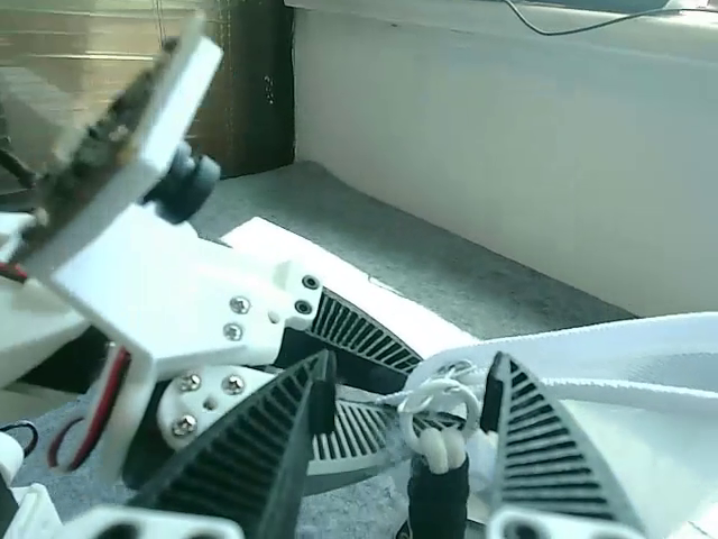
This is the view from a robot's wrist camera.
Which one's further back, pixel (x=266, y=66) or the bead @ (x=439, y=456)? pixel (x=266, y=66)
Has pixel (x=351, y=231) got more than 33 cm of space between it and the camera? yep
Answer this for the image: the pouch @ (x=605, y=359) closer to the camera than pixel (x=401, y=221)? yep
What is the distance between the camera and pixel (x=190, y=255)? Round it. 6 in
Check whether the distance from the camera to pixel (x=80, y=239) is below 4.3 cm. nope
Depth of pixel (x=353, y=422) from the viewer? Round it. 6 in
